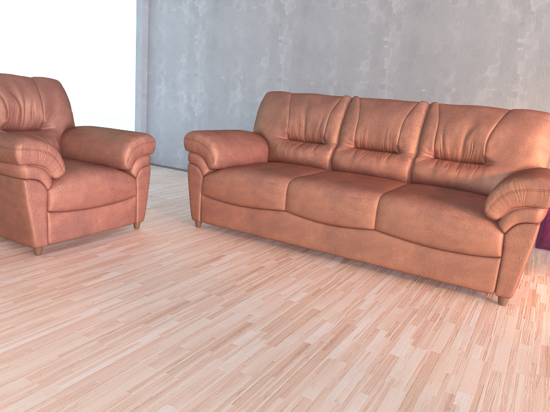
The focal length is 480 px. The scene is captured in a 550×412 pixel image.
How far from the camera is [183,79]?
208 inches

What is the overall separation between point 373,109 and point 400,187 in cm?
72

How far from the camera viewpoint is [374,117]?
3241mm

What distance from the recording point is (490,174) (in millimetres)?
2843

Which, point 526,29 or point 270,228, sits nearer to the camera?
point 270,228

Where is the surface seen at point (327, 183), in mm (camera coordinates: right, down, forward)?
(306, -132, 2759)

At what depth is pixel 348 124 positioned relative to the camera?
332 cm

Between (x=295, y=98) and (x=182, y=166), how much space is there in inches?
89.7

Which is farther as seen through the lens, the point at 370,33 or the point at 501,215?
the point at 370,33

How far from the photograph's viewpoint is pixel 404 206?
249cm

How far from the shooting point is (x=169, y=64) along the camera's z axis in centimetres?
536

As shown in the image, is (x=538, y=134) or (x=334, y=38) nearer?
(x=538, y=134)

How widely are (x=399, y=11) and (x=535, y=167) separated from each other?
1.94 meters

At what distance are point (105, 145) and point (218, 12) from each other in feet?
8.51

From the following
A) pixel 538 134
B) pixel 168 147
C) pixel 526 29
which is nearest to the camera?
pixel 538 134

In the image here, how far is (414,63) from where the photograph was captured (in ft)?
13.2

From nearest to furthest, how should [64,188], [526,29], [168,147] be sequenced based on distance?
[64,188], [526,29], [168,147]

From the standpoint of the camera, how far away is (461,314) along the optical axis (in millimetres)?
2212

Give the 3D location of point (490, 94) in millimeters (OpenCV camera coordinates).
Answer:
(1708, -887, 3772)

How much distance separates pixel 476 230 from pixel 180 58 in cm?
399

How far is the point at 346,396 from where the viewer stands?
1.52m

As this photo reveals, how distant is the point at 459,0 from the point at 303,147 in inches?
70.2

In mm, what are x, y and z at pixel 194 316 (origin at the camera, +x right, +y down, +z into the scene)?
(-333, 459, 1973)
